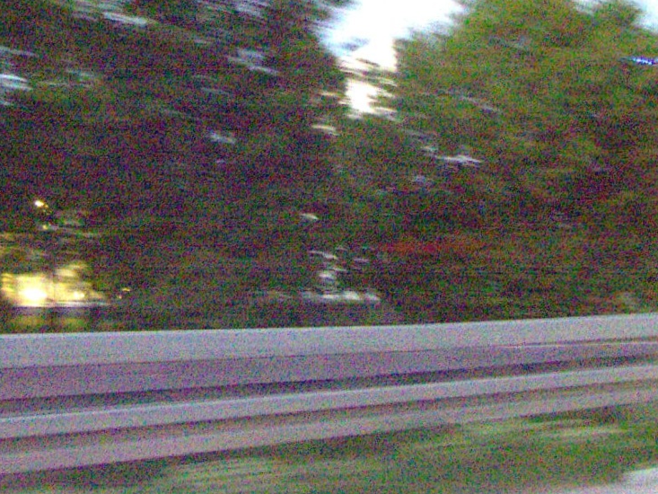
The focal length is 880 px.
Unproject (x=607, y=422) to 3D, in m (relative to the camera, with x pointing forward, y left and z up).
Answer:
(8.84, -2.57, -1.60)

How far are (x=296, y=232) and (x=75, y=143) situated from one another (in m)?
5.54

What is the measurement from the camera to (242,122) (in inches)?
762

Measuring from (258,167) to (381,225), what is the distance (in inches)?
198

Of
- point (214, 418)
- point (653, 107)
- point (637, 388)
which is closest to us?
point (214, 418)

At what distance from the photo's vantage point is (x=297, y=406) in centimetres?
598

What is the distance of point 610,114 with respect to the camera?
24475 mm

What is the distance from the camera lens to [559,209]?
27.1 m

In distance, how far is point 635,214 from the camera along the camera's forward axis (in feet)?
93.1

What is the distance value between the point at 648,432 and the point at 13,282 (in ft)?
108

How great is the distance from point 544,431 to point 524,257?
16.5 m

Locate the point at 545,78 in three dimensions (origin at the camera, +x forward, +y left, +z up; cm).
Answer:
(2404, -540, 413)

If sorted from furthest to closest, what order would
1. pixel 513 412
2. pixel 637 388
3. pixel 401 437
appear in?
pixel 637 388 > pixel 513 412 > pixel 401 437

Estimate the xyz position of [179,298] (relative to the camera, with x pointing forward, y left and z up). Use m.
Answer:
(19.21, 3.31, -1.10)

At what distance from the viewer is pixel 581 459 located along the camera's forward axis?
726 cm

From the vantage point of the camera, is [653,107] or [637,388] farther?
[653,107]

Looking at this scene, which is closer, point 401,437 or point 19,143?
point 401,437

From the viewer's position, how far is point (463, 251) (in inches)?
995

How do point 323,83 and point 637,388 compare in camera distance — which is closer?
point 637,388

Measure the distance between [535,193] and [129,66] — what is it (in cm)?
1314

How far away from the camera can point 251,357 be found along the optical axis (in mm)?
6014

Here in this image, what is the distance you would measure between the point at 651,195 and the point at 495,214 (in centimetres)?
493

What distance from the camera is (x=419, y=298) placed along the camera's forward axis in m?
26.5
